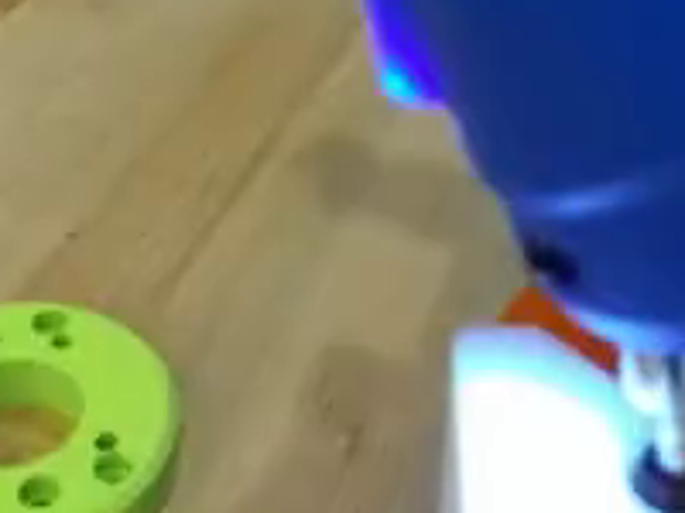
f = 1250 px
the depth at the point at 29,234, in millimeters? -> About 421 mm.
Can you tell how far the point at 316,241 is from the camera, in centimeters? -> About 42.7 cm.
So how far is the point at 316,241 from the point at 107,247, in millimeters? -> About 69 mm.
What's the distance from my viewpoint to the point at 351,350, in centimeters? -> About 38.9 cm.
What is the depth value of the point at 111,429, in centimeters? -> About 33.6 cm.
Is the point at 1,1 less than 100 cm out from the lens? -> Yes.
